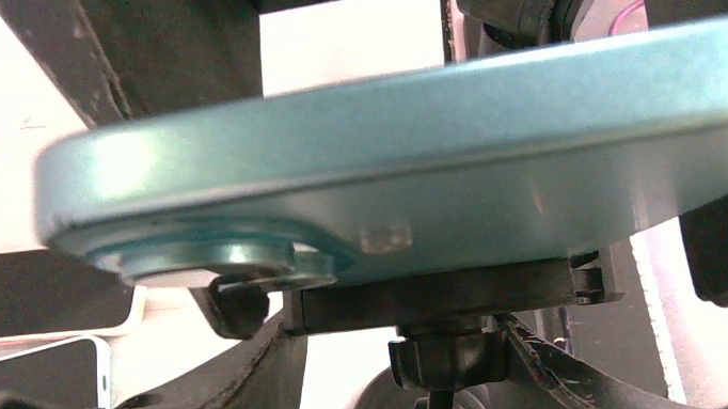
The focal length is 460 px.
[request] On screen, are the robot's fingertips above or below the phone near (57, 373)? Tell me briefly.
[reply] The robot's fingertips appear above the phone near (57, 373) in the picture.
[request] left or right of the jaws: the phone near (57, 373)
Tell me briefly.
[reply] Left, I think.
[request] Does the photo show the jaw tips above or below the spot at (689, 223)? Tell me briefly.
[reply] In the photo, the jaw tips are below the spot at (689, 223).
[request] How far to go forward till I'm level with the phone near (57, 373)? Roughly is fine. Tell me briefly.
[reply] 6 centimeters.
